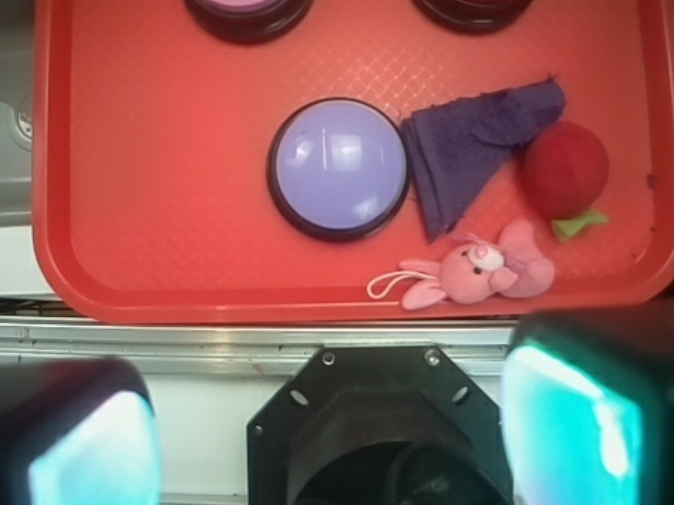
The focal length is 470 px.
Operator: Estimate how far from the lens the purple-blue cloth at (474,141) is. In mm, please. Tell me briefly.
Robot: 281 mm or so.
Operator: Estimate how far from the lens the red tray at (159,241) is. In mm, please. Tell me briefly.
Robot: 292 mm or so.
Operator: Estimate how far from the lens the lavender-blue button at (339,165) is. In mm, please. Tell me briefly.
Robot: 264 mm or so.
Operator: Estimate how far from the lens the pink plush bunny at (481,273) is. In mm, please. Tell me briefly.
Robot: 260 mm or so.
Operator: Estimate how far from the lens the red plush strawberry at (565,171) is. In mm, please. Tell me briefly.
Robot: 257 mm or so.
